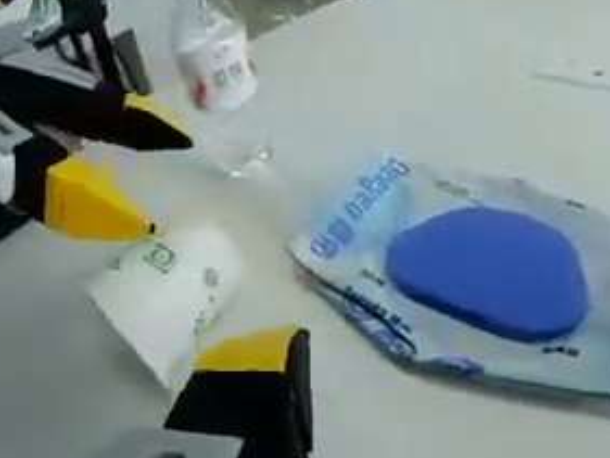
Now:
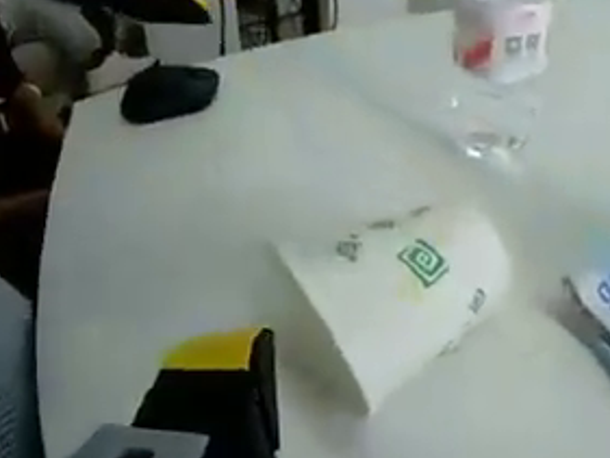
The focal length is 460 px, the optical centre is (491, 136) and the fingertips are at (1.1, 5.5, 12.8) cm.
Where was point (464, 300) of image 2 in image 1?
[197, 279]
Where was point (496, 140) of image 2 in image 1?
[248, 155]
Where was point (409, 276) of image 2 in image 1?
[153, 271]
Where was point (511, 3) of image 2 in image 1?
[210, 45]
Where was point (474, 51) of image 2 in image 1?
[197, 93]
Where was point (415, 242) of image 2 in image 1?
[154, 246]
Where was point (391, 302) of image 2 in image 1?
[142, 290]
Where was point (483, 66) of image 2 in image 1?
[204, 103]
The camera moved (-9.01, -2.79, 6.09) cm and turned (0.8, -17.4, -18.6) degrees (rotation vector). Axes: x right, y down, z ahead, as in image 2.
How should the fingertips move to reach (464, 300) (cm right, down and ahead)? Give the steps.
Same point in image 1: (197, 279)
Lens distortion: too large to triangulate
Depth ≈ 16.3 cm
Right of the camera ≈ -1.0 cm
Down from the camera ≈ 6.1 cm
From the fingertips = (right, down, depth) - fingertips = (-1.0, 6.1, 16.3) - (1.1, 5.5, 12.8) = (-2.1, 0.6, 3.5) cm
Between the fingers? no
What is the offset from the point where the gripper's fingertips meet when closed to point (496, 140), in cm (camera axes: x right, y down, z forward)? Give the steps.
Same point in image 1: (248, 155)
Lens distortion: too large to triangulate
Depth ≈ 30.8 cm
Right of the camera = (x - centre x) · depth / focal length = (496 - 491) · 30.8 / 460 = 0.3 cm
Down from the camera = (y - centre y) · depth / focal length = (140 - 136) · 30.8 / 460 = 0.3 cm
From the fingertips = (right, down, depth) - fingertips = (0.3, 0.3, 30.8) - (1.1, 5.5, 12.8) = (-0.8, -5.2, 18.0) cm
Between the fingers? no
